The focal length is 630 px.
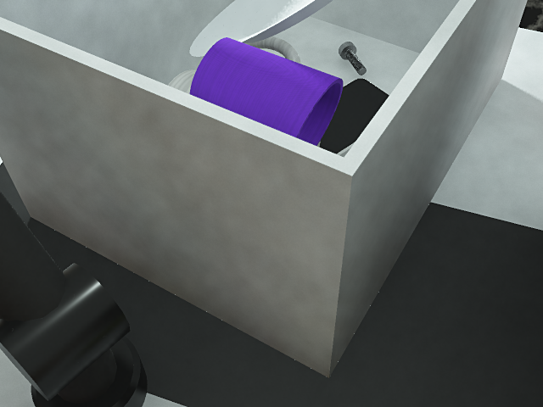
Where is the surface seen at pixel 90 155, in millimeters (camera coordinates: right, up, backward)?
(-120, 32, -420)

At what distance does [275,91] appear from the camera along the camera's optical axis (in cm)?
36.8

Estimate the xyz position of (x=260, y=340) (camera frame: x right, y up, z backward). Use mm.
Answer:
(-8, -105, -480)

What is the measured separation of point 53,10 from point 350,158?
0.987 feet

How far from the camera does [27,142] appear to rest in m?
0.46

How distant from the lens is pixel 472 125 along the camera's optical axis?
0.61 metres

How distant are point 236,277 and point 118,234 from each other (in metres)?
0.11

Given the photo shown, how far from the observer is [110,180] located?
0.43 meters

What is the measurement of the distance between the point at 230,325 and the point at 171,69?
0.29 meters

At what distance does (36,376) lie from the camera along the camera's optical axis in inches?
13.79

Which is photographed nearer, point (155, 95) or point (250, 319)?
point (155, 95)

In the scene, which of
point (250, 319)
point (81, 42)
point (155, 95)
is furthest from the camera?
point (81, 42)

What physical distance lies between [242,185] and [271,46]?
176 millimetres

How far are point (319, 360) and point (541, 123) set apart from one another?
35.9 centimetres

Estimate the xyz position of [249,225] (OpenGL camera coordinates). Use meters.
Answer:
(-0.013, -0.013, -0.372)

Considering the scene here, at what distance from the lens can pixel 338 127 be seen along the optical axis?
614 mm

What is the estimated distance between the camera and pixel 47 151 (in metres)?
0.45

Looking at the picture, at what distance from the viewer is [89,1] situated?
1.674 ft

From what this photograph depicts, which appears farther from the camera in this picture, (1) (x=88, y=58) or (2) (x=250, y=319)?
(2) (x=250, y=319)

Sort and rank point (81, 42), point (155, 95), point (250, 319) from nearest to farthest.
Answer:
1. point (155, 95)
2. point (250, 319)
3. point (81, 42)

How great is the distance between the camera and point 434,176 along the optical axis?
52.7 cm

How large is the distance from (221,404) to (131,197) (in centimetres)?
16.0
